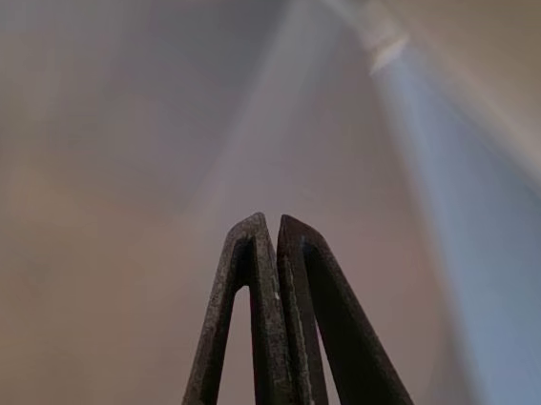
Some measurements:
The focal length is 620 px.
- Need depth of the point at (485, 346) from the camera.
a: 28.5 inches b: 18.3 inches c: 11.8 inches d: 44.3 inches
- a
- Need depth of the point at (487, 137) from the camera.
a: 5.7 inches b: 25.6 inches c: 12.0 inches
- b
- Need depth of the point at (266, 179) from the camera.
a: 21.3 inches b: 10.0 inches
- a
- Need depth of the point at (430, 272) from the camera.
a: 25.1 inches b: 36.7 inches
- a
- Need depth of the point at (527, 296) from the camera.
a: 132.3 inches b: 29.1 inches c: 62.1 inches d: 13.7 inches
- b
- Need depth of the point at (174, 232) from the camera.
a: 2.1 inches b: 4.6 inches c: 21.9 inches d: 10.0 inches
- c
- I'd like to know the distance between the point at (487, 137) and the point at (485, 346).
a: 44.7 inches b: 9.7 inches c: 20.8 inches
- b
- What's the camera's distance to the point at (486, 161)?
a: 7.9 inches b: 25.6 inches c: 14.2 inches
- b
